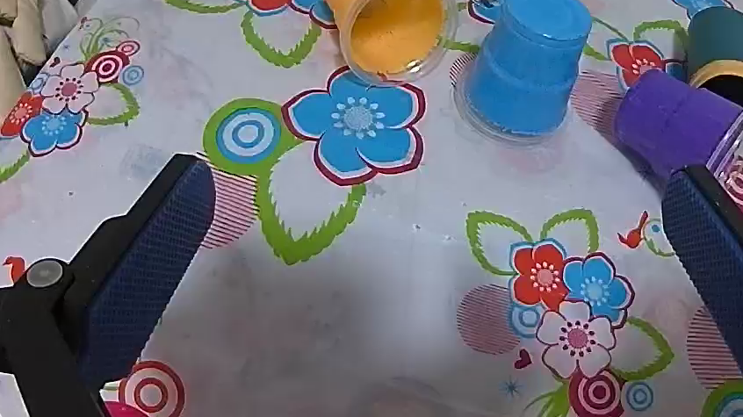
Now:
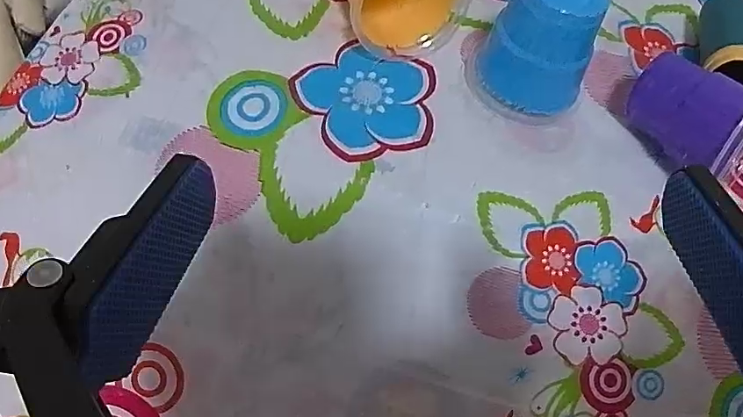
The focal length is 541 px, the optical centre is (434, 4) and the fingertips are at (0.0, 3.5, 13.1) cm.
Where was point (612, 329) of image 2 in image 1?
[600, 343]
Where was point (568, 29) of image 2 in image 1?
[552, 52]
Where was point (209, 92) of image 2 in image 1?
[205, 120]
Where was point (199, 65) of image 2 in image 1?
[196, 94]
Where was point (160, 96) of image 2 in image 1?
[158, 124]
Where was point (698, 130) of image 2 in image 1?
[684, 146]
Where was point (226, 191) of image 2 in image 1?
[222, 216]
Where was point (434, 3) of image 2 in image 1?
[422, 30]
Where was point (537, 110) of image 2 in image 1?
[524, 131]
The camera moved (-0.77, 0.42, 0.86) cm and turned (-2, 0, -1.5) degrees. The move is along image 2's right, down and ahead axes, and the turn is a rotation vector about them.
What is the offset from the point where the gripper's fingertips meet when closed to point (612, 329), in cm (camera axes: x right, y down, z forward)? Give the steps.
Same point in image 1: (600, 343)
Lens distortion: too large to triangulate
Estimated depth ≈ 21.4 cm
Right of the camera ≈ 8.5 cm
Down from the camera ≈ 15.5 cm
Offset = (right, down, depth) - fingertips = (8.5, 15.5, 21.4) - (0.0, 3.5, 13.1) = (8.5, 12.0, 8.3) cm
Is that point where the fingertips would close? no
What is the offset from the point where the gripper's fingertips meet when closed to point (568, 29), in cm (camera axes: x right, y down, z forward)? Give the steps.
Same point in image 1: (552, 52)
Lens distortion: too large to triangulate
Estimated depth ≈ 28.0 cm
Right of the camera ≈ 7.1 cm
Down from the camera ≈ 1.3 cm
Offset = (right, down, depth) - fingertips = (7.1, 1.3, 28.0) - (0.0, 3.5, 13.1) = (7.1, -2.2, 14.9) cm
Is that point where the fingertips would close? no
